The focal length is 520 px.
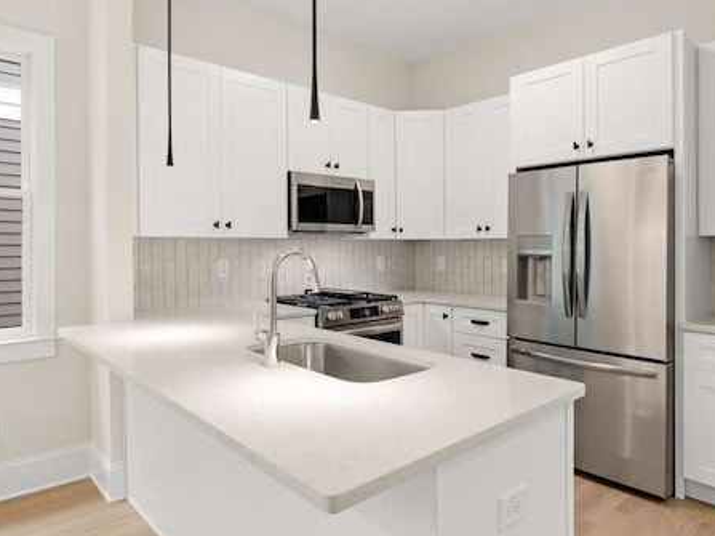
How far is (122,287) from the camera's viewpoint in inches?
105

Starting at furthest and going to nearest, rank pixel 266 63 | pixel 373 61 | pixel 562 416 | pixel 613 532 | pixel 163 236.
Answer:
1. pixel 373 61
2. pixel 266 63
3. pixel 163 236
4. pixel 613 532
5. pixel 562 416

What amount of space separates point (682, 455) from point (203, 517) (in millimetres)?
2339

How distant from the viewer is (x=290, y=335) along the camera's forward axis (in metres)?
2.17

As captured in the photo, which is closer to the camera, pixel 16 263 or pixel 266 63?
pixel 16 263

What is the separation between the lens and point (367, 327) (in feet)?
10.9

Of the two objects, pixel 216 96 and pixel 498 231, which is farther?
pixel 498 231

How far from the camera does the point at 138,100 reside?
8.92ft

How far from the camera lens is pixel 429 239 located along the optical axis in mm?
4226

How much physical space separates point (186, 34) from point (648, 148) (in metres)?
2.81

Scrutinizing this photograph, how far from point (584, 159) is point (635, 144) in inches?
11.4

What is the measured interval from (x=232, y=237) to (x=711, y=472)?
9.42 feet

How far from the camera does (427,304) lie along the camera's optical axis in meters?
3.83

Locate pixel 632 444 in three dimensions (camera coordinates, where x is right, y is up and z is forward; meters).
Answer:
(1.43, -0.91, 2.74)

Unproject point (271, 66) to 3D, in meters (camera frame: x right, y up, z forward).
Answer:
(-0.63, 1.47, 3.70)

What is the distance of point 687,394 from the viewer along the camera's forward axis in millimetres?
2646

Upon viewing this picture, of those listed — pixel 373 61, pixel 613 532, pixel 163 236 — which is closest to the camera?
pixel 613 532

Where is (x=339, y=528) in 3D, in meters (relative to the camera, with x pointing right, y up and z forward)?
(-0.05, -0.66, 1.34)

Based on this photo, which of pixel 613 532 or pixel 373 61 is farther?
pixel 373 61

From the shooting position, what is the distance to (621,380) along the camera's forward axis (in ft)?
9.05

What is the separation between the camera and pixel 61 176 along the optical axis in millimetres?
2772

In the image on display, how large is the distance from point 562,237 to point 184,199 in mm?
2154

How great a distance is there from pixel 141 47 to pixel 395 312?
86.4 inches
